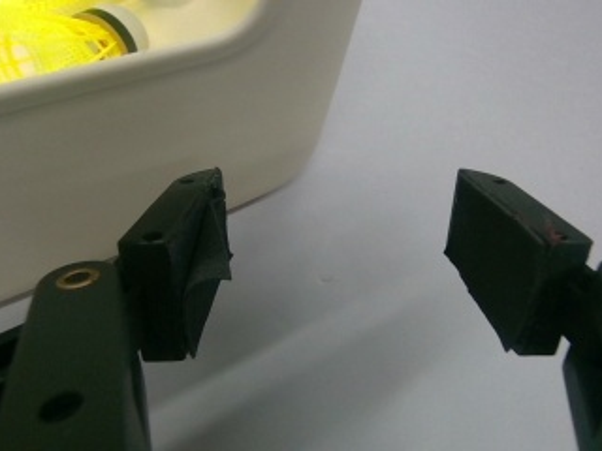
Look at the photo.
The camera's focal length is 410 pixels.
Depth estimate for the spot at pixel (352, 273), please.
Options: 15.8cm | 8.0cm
15.8cm
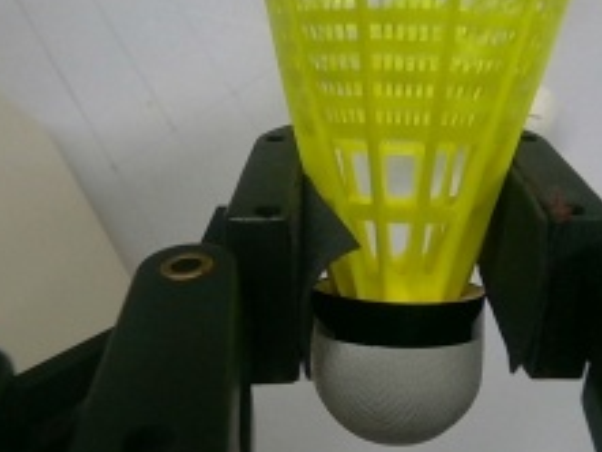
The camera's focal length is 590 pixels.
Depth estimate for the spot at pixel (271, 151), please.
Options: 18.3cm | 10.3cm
10.3cm
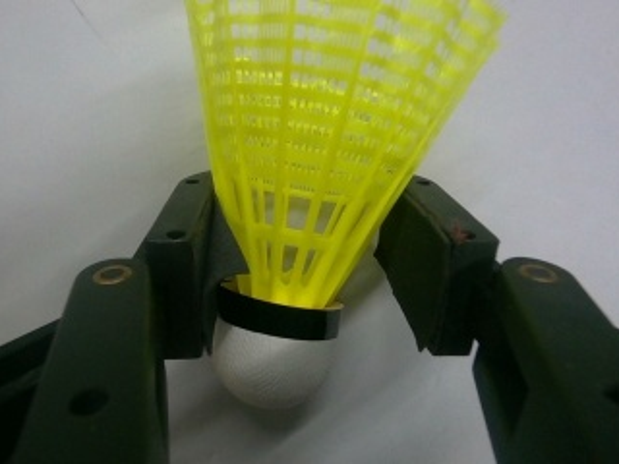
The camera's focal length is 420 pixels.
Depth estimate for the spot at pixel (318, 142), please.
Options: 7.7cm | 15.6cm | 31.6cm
7.7cm
